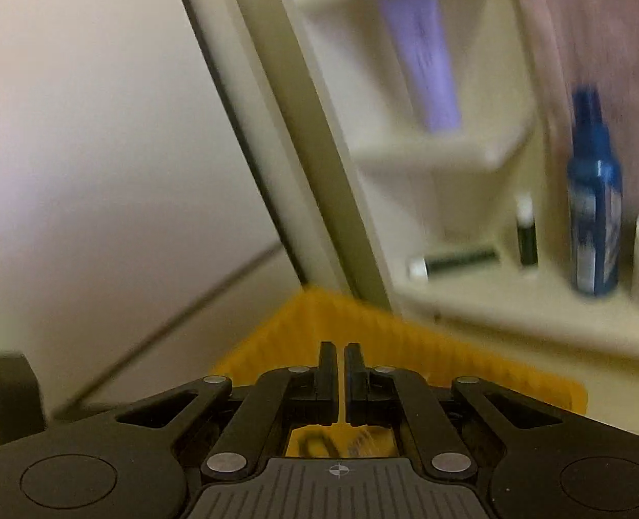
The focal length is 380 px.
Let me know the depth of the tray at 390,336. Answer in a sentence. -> The tray at 390,336 has a depth from the camera of 31.7 cm.
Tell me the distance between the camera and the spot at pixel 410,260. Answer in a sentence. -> The spot at pixel 410,260 is at a depth of 35.8 cm.
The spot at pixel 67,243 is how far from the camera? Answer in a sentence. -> The camera sees the spot at pixel 67,243 at a depth of 35.5 cm.
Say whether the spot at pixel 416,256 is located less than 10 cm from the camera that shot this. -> no
